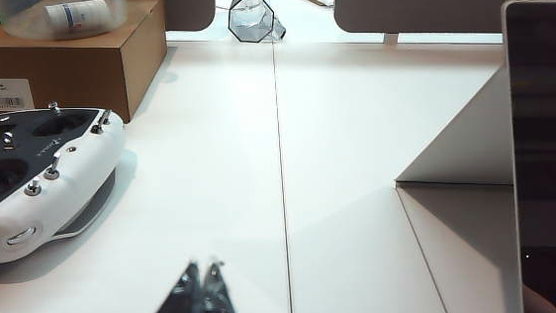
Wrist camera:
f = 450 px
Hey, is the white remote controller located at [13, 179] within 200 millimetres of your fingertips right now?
No
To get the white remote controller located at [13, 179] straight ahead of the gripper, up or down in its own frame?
Down
